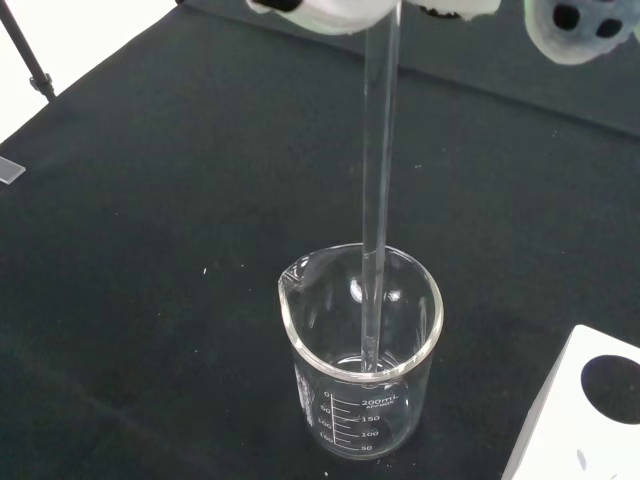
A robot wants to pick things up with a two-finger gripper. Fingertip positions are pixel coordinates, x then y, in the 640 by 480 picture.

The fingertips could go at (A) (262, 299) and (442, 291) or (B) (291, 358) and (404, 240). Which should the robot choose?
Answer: A

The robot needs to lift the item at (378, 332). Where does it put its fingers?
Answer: [[261, 338], [459, 342]]

